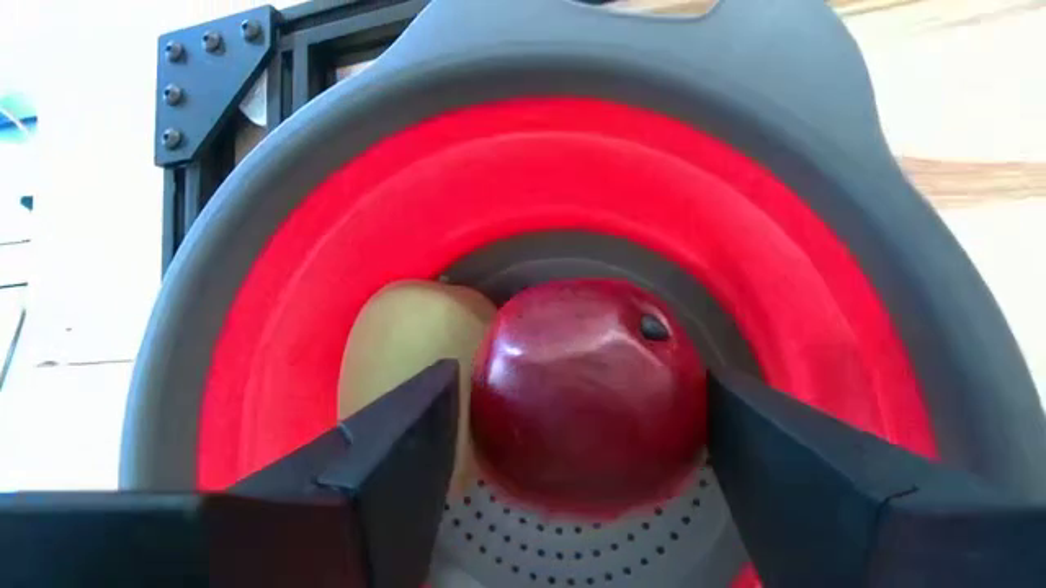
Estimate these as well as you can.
[request] Sweeping the dark red apple at x=590, y=407 closer to the yellowish fruit at x=422, y=320: fingers go on which side of the dark red apple at x=590, y=407, right or left, in the camera view?
[reply] right
[request] Tallying items from right to left across the image, does the dark red apple at x=590, y=407 get tallied before the yellowish fruit at x=422, y=320?
[reply] yes
